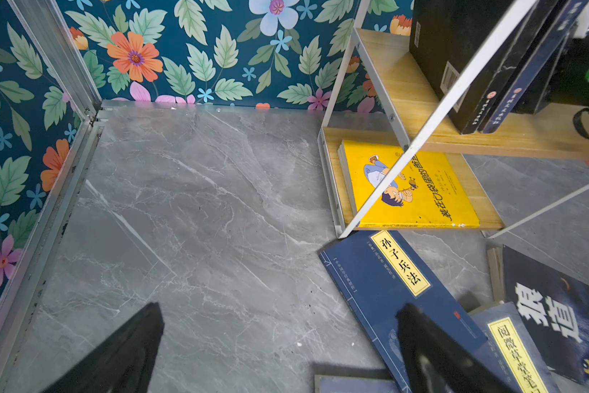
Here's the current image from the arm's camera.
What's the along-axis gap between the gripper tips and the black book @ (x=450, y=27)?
Something like 195 millimeters.
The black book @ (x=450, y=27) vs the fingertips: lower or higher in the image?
In the image, the black book @ (x=450, y=27) appears higher than the fingertips.
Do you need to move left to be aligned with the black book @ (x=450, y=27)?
no
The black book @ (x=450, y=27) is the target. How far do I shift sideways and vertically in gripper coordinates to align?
It's 154 millimeters right and 104 millimeters up in the gripper's frame.
